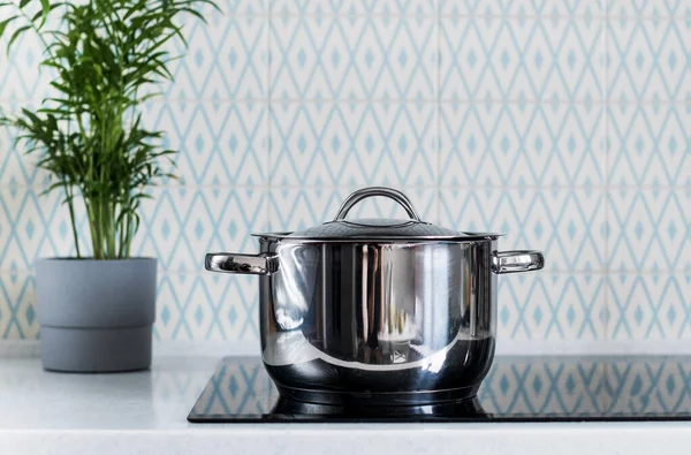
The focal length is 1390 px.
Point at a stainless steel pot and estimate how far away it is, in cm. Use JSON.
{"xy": [378, 306], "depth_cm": 132.0}
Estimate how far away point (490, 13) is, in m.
1.752
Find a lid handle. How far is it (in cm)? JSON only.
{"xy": [377, 192], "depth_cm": 141.2}
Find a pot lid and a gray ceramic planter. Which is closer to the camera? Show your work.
Pot lid: at (380, 224), depth ≈ 137.4 cm
Gray ceramic planter: at (96, 313), depth ≈ 158.6 cm
Compare the depths: 137.4 < 158.6
Answer: pot lid
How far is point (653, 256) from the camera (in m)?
1.761
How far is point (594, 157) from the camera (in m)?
1.757
